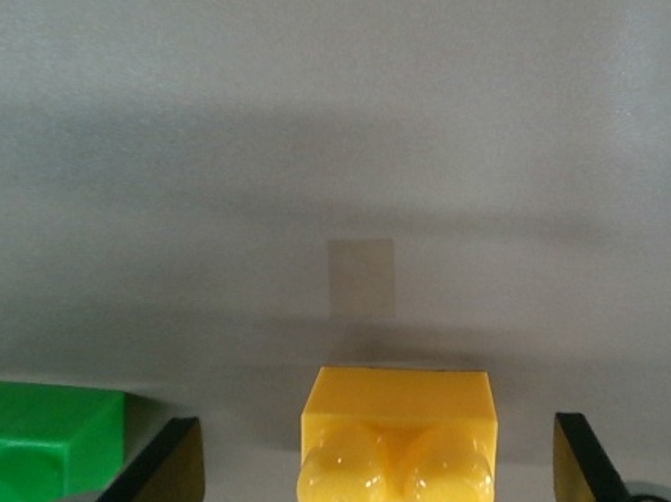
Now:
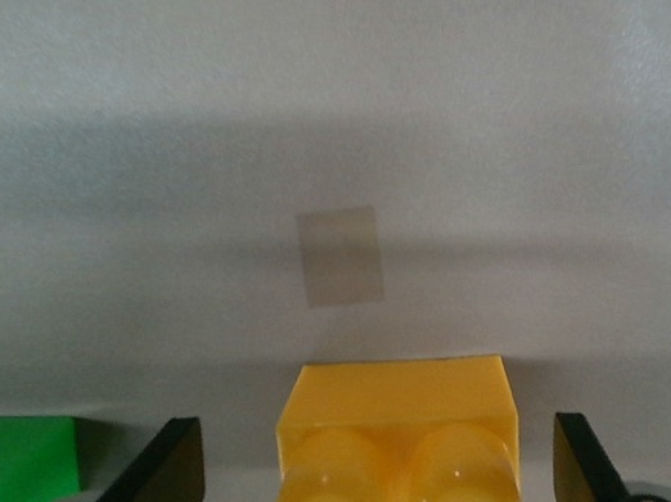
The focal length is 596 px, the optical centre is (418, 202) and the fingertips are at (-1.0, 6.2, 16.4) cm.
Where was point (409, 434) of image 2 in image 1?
[408, 430]
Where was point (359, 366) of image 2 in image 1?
[368, 370]
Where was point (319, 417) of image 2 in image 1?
[335, 409]
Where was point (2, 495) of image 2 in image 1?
[73, 450]
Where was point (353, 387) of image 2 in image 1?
[363, 388]
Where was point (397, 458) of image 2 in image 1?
[397, 449]
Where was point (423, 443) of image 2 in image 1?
[418, 438]
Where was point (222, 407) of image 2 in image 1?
[252, 394]
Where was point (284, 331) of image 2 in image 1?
[309, 335]
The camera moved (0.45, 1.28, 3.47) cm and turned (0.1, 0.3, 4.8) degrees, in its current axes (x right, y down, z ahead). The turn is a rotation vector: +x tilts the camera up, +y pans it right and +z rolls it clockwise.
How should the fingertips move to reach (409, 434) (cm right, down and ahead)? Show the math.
Same point in image 1: (408, 430)
Lens distortion: small
Without the rotation = (408, 430) rotated by (-0.1, -0.3, -4.8) degrees = (424, 431)
Disparity in x = 424 - 409 = 15 px
Pixels from centre = 424 - 418 = 6 px
Depth = (focal length * move right - pixels from centre * move ahead) / disparity = (596 * 0.45 - 6 * 3.47) / 15 = (268.2 - 20.82) / 15 = 247.38 / 15 = 16.5 cm
Right of the camera = (x - centre x) * depth / focal length = (409 - 418) * 16.5 / 596 = -0.2 cm
Down from the camera = (y - centre y) * depth / focal length = (434 - 202) * 16.5 / 596 = 6.4 cm
From the fingertips = (right, down, depth) - fingertips = (-0.2, 6.4, 16.5) - (-1.0, 6.2, 16.4) = (0.8, 0.2, 0.1) cm
Is that point where the fingertips would close? yes
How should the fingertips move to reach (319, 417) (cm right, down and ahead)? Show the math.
Same point in image 1: (335, 409)
Lens distortion: small
Without the rotation = (335, 409) rotated by (-0.1, -0.3, -4.8) degrees = (349, 417)
Disparity in x = 349 - 319 = 30 px
Pixels from centre = 349 - 418 = -69 px
Depth = (focal length * move right - pixels from centre * move ahead) / disparity = (596 * 0.45 - (-69) * 3.47) / 30 = (268.2 - (-239.43)) / 30 = 507.63 / 30 = 16.9 cm
Right of the camera = (x - centre x) * depth / focal length = (319 - 418) * 16.9 / 596 = -2.8 cm
Down from the camera = (y - centre y) * depth / focal length = (417 - 202) * 16.9 / 596 = 6.1 cm
From the fingertips = (right, down, depth) - fingertips = (-2.8, 6.1, 16.9) - (-1.0, 6.2, 16.4) = (-1.8, -0.1, 0.5) cm
Is that point where the fingertips would close? yes
